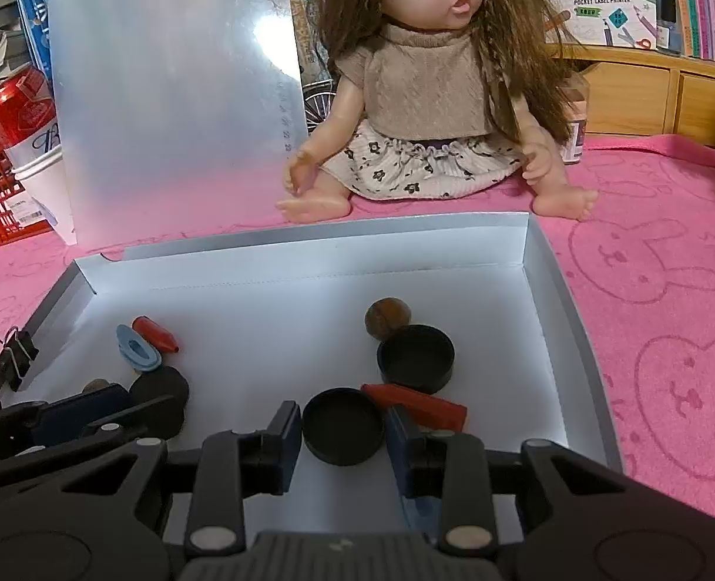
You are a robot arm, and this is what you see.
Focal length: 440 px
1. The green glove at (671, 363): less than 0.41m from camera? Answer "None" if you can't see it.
None
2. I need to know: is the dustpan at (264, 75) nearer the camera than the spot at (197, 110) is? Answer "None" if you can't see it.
None
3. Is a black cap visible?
Yes
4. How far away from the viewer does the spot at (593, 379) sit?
0.141m
